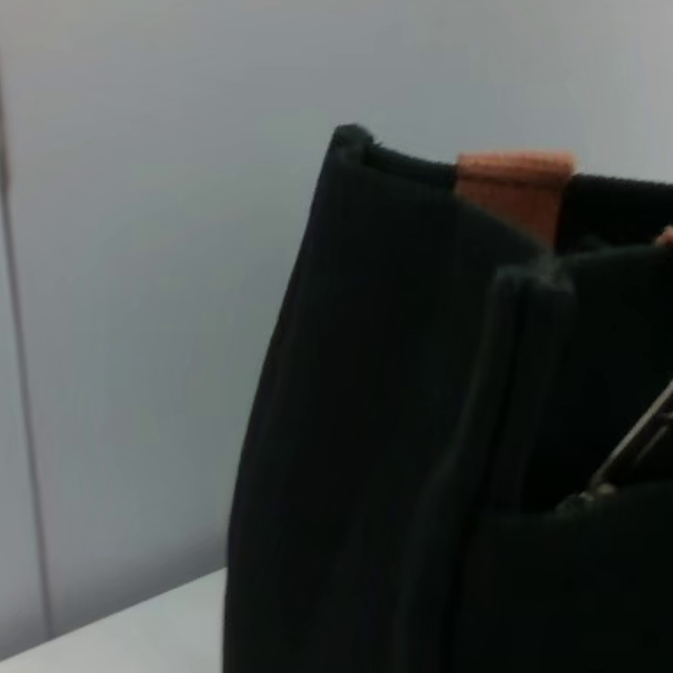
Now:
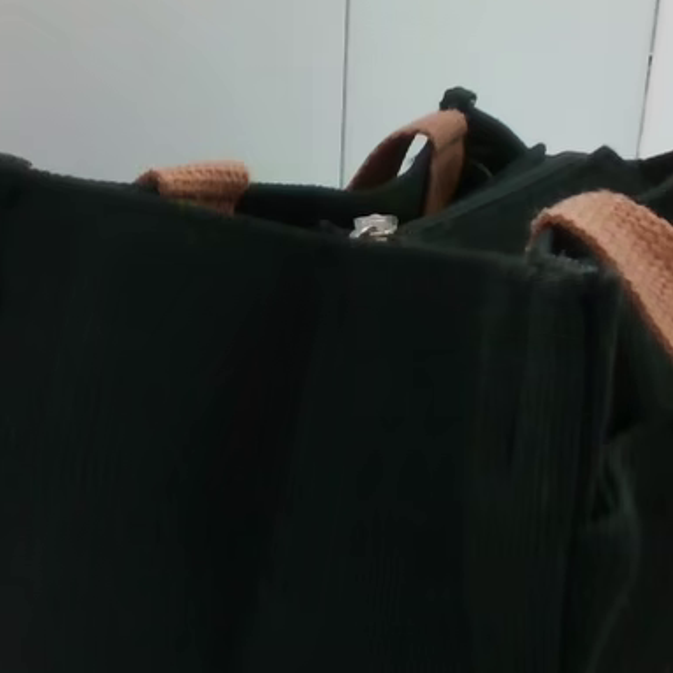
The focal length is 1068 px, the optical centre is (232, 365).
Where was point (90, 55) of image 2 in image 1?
[528, 18]
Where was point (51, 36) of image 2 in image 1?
[496, 0]
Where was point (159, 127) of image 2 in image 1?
[581, 89]
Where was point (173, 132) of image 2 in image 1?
[594, 95]
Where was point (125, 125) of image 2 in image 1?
[551, 88]
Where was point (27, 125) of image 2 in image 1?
[462, 89]
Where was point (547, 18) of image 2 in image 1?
out of view
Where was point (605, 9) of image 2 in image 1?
out of view
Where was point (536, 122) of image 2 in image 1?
out of view
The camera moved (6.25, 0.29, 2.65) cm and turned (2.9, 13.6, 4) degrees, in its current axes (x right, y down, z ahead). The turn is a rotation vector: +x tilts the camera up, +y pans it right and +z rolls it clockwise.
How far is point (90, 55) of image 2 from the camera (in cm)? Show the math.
In image 1: (528, 18)
Lens distortion: small
With the camera's turn undone = (528, 18) rotated by (-2.9, -13.6, -4) degrees = (243, 77)
Disparity in x = 243 - 90 = 153 px
Pixels from centre = 243 - 232 = 11 px
Depth = (focal length × move right - pixels from centre × move ahead) / disparity = (1068 × 6.25 - 11 × 2.65) / 153 = (6675 - 29.15) / 153 = 6645.85 / 153 = 43.4 cm
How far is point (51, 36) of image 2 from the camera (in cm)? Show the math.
In image 1: (496, 0)
Lens distortion: small
With the camera's turn undone = (496, 0) rotated by (-2.9, -13.6, -4) degrees = (212, 60)
Disparity in x = 212 - 51 = 161 px
Pixels from centre = 212 - 232 = -20 px
Depth = (focal length × move right - pixels from centre × move ahead) / disparity = (1068 × 6.25 - (-20) × 2.65) / 161 = (6675 - (-53)) / 161 = 6728 / 161 = 41.8 cm
